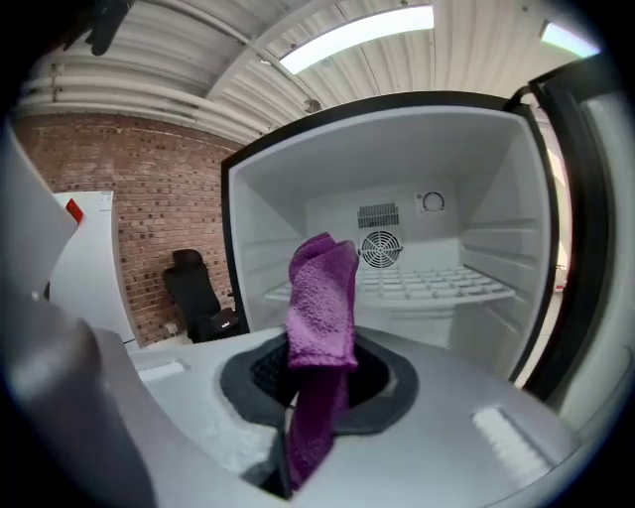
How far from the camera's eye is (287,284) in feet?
0.918

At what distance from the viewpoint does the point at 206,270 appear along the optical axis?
4.036ft

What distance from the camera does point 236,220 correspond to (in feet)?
0.607

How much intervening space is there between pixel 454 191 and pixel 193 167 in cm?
198.8

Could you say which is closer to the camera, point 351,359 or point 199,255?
point 351,359

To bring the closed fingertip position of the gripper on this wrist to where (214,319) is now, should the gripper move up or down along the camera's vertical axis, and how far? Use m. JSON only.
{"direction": "down", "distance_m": 0.472}

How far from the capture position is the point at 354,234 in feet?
1.021

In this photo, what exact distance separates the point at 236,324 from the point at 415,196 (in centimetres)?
140.6

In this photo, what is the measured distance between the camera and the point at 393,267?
11.15 inches

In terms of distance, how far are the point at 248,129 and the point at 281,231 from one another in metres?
1.991

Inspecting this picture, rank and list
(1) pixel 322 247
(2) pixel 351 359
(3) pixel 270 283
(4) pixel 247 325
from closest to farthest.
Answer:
(2) pixel 351 359
(1) pixel 322 247
(4) pixel 247 325
(3) pixel 270 283

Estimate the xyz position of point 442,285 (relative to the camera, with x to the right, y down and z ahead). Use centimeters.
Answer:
(16.8, 4.8, 17.6)

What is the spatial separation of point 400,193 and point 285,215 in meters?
0.231

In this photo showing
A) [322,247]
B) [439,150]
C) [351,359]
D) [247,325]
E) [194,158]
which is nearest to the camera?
[351,359]

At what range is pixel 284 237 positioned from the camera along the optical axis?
0.284 metres

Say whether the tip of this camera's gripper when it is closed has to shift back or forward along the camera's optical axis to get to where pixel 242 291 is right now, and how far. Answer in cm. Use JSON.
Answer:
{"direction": "forward", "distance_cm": 8.4}

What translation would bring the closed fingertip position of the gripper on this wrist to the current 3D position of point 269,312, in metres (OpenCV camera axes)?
(-0.082, 0.048, 0.126)

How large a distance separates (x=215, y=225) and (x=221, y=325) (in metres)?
1.031

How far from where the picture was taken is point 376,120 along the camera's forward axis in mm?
103

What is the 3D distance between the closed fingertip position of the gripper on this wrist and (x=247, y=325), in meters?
0.147

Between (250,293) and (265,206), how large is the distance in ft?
0.454

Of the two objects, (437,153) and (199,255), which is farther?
(199,255)

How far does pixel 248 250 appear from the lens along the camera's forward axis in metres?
0.204

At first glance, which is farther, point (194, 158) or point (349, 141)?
point (194, 158)

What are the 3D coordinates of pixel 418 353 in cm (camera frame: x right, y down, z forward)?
(4.4, 4.7, 5.4)

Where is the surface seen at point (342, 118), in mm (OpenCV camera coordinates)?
(18, -118, 107)

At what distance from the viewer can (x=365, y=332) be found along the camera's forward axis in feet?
0.254
